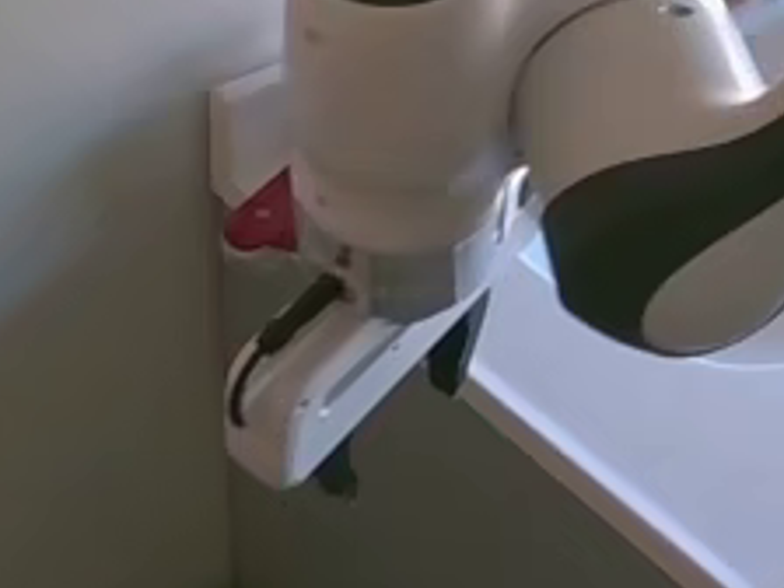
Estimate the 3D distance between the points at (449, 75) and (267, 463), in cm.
21.8
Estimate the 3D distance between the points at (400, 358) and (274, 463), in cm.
7.6
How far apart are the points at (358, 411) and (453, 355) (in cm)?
11.8
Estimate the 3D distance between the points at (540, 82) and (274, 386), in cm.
17.0
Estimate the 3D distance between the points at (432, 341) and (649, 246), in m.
0.21
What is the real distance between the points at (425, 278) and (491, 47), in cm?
12.3
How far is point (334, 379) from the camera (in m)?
0.59
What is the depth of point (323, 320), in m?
0.58
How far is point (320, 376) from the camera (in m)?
0.57
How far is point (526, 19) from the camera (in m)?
0.49
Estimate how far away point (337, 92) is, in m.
0.50
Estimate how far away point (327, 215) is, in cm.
56.2
